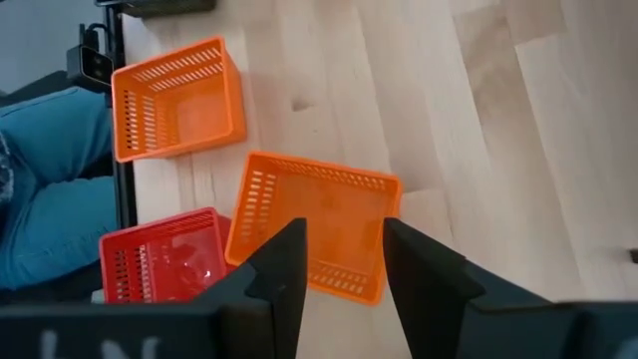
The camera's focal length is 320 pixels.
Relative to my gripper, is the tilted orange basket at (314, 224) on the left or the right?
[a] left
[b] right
[a]
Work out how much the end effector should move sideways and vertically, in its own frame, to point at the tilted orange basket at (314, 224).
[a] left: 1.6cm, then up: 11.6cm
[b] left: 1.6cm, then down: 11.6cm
[b]
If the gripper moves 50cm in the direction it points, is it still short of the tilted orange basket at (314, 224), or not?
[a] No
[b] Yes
[a]
